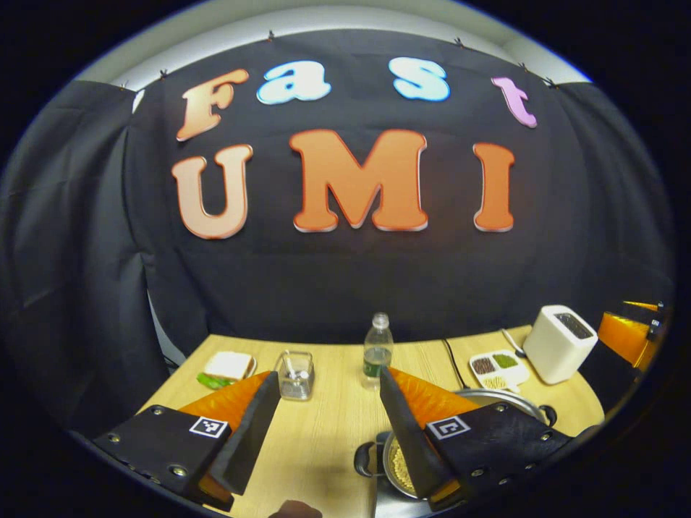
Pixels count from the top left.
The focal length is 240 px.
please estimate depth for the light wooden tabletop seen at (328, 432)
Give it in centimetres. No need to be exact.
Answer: 34 cm
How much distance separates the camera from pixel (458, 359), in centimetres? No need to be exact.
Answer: 53 cm
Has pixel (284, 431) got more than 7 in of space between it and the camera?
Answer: yes
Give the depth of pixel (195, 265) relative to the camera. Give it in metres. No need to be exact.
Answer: 0.68 m
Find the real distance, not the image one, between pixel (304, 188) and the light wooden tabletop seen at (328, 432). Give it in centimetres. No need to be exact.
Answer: 66 cm
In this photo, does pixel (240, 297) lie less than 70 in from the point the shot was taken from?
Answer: yes
